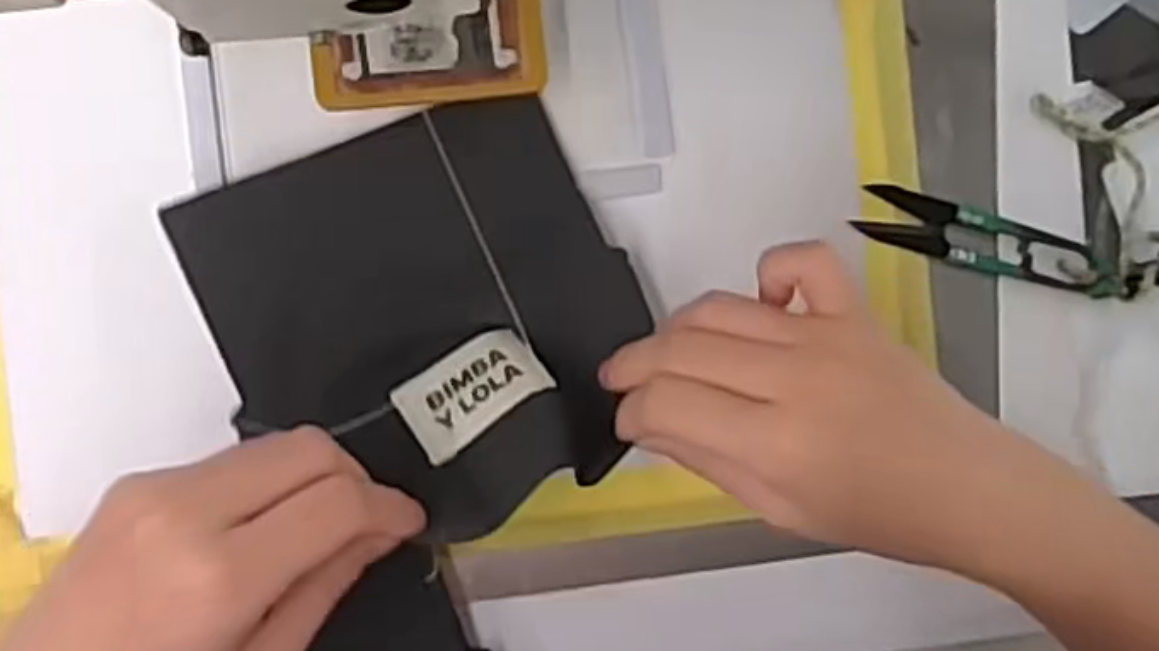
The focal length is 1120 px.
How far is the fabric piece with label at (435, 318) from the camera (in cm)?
37.9
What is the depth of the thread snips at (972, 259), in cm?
43.2
